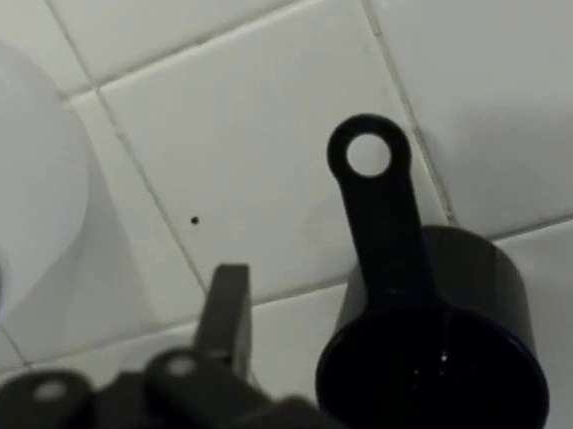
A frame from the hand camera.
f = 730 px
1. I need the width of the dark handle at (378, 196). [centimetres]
approx. 2.1 centimetres
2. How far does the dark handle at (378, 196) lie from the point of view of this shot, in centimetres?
approx. 21.4 centimetres
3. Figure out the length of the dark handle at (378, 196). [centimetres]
approx. 6.1 centimetres
